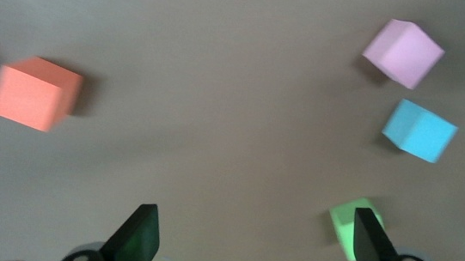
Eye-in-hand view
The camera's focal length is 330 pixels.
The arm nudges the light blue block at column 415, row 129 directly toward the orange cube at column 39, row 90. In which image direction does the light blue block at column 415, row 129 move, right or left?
Left.

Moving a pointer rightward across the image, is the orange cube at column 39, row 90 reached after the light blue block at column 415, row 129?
No.

